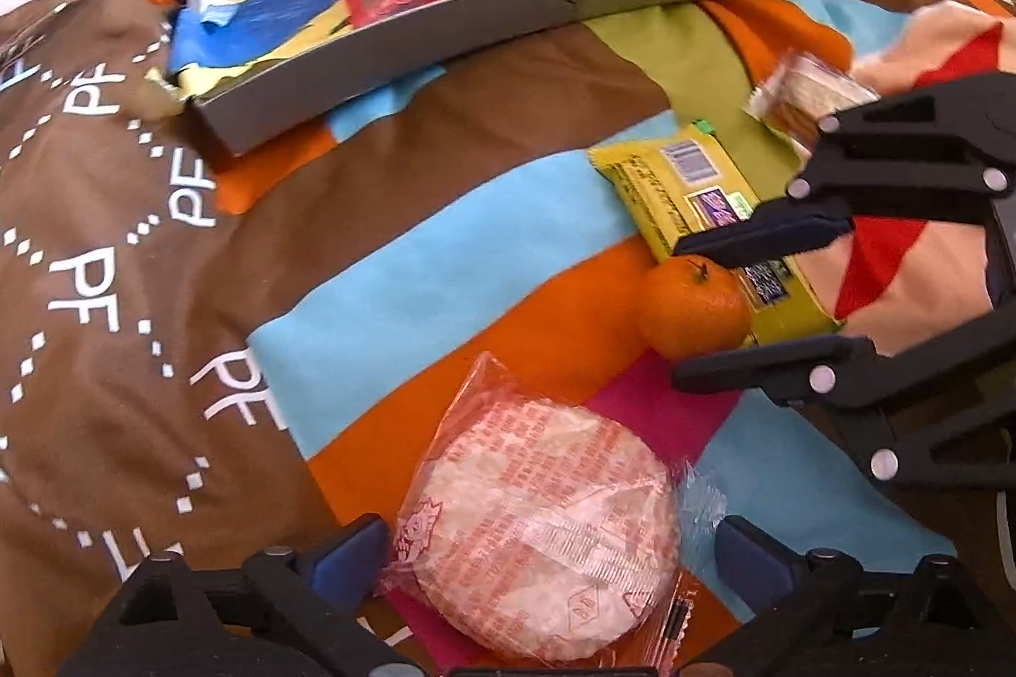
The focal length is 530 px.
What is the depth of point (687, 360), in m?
0.153
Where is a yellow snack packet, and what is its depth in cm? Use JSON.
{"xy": [678, 192], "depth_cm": 18.8}
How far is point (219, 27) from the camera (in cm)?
18.9
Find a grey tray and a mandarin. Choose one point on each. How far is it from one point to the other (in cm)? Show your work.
Grey tray: at (466, 23), depth ≈ 18.0 cm
Mandarin: at (692, 313), depth ≈ 14.8 cm
Offset in the image plane ≈ 15.3 cm
Depth offset = 18.0 − 14.8 = 3.2 cm
Distance = √(offset in the image plane² + depth offset²) = √(15.3² + 3.2²) = 15.6 cm
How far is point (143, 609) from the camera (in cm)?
6.8
